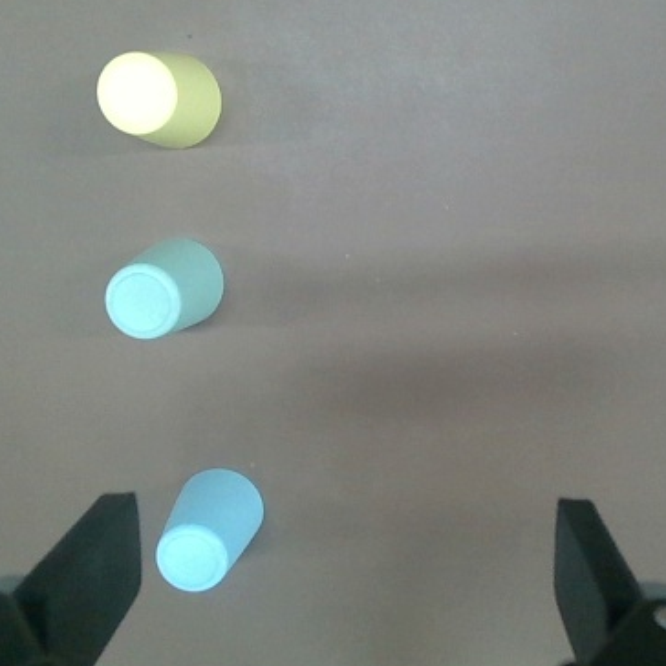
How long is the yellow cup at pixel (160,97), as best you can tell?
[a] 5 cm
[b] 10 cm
b
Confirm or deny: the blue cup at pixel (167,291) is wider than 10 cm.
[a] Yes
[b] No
b
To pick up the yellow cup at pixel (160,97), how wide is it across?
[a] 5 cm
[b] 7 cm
b
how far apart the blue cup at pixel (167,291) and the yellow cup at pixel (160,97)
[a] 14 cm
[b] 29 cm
a
